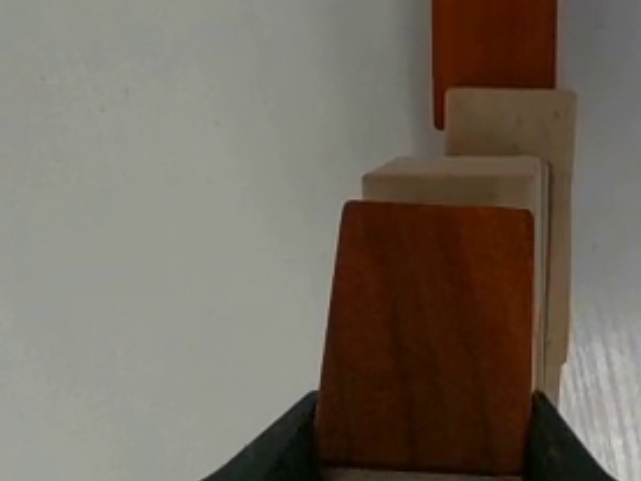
**Could you work out the distance between the spot at pixel 203,66 and the spot at pixel 398,140?
Options: 6.0 cm | 8.9 cm**
6.0 cm

**Depth-wise, how much farther is the spot at pixel 168,77 than the spot at pixel 384,410?
Options: 48.5 cm | 26.7 cm | 14.8 cm | 87.8 cm**
14.8 cm

**Which of the spot at pixel 488,59 and the spot at pixel 203,66 is at the front, depth-wise?
Options: the spot at pixel 488,59 | the spot at pixel 203,66**
the spot at pixel 488,59

**Give an estimate of the distance between the spot at pixel 168,77 and the spot at pixel 488,59.
Options: 10.0 cm | 5.5 cm**
10.0 cm

**Depth of the spot at pixel 10,26 from the viewer?
Options: 49.5 cm | 28.5 cm**
28.5 cm

**How far from the camera would you say the spot at pixel 398,140 is?
Options: 25.9 cm | 51.2 cm**
25.9 cm

**Is the spot at pixel 263,200 less than 61 cm away from where the picture was taken?
Options: No | Yes**
Yes

